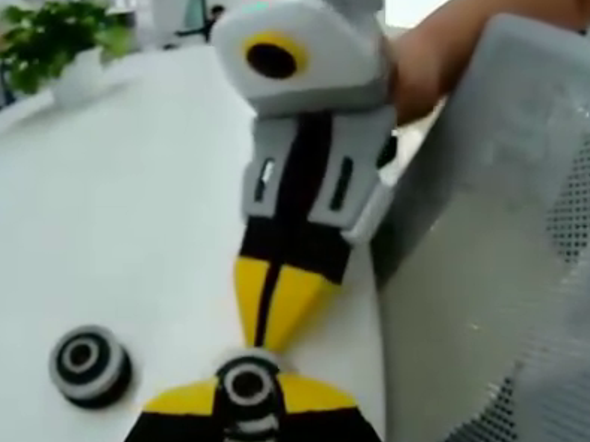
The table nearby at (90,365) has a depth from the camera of 11.3 centimeters.
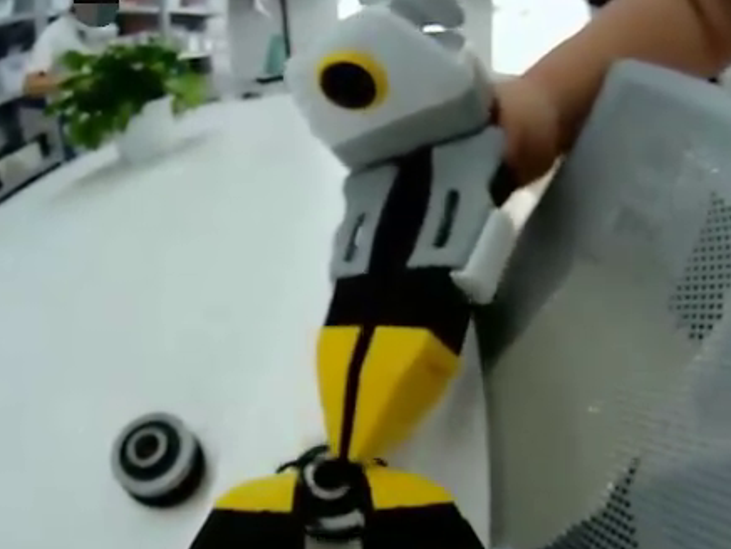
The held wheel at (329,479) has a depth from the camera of 11.7 centimeters.
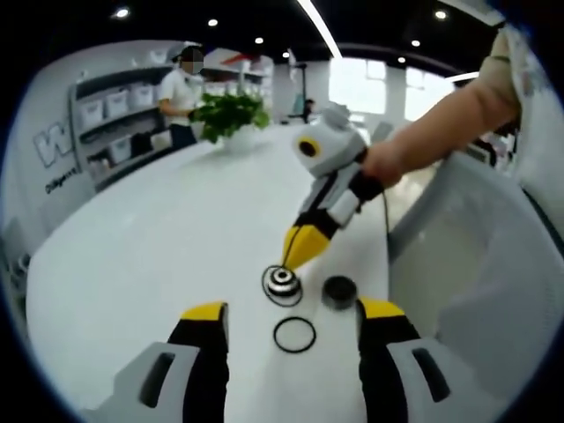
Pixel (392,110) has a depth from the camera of 361.9 centimeters.
